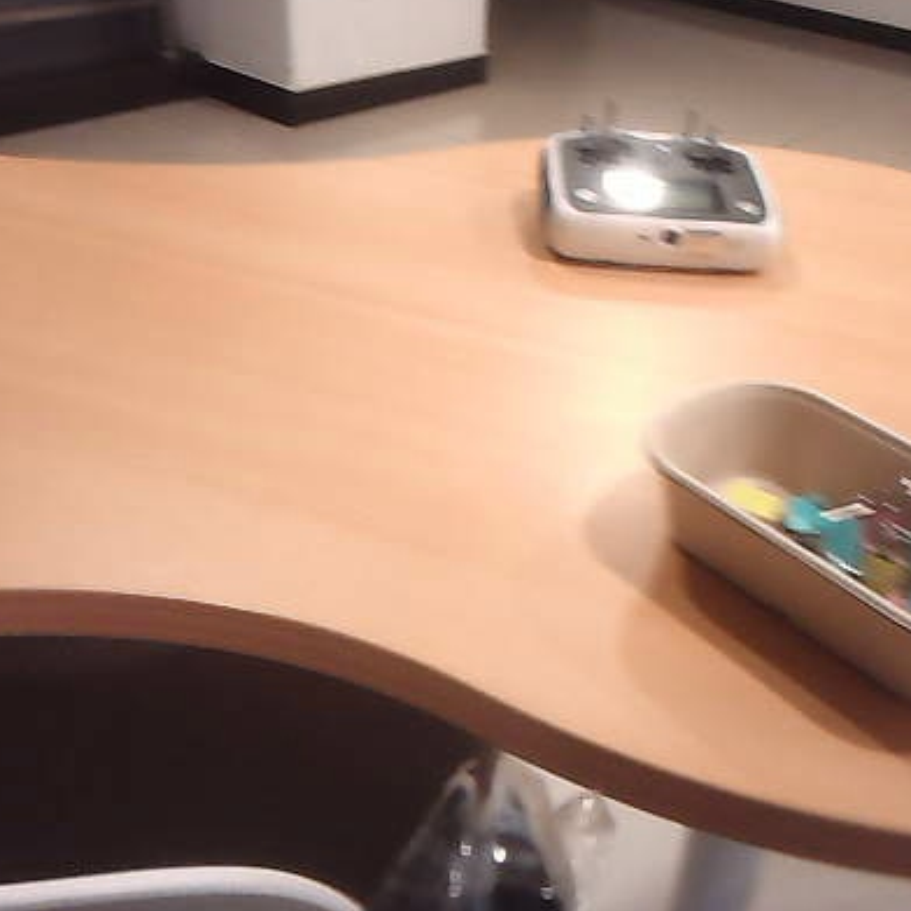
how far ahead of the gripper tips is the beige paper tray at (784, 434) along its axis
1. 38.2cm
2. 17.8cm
1
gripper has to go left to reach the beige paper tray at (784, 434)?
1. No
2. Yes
1
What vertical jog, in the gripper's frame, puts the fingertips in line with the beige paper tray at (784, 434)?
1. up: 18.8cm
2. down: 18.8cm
2
